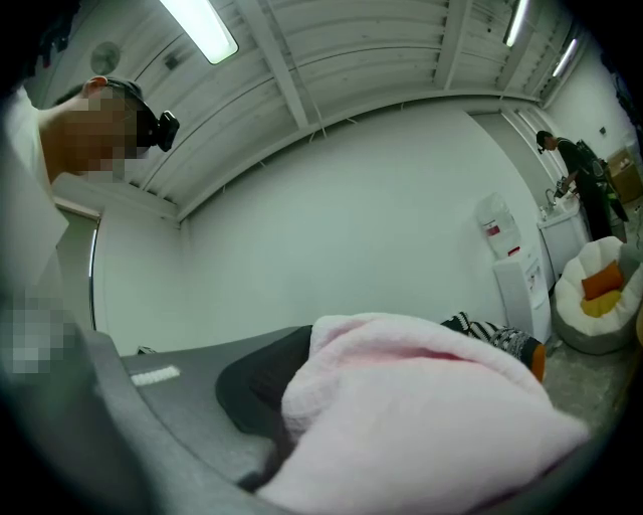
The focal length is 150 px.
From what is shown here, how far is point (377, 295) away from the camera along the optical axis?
1.081m

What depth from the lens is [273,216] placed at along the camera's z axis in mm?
1406

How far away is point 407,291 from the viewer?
1.030 meters

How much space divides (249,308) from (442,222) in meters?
1.850

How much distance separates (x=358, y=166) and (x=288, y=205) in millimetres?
752

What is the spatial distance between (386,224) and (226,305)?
1690 millimetres

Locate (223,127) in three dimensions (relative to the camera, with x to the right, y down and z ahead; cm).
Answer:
(-90.4, -121.6, 104.5)

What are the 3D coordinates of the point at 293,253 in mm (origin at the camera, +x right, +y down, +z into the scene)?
(-215, -12, 1294)

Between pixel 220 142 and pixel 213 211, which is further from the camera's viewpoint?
pixel 213 211

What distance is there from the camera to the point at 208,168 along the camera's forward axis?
1366mm

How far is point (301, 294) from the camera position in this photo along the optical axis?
122.2 centimetres

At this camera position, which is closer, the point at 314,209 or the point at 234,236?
the point at 314,209

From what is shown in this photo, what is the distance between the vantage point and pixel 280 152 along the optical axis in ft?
5.042

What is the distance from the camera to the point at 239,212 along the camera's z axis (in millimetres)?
1528

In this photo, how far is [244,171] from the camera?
162.8cm

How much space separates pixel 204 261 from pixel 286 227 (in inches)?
44.67

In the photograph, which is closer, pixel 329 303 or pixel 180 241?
pixel 329 303
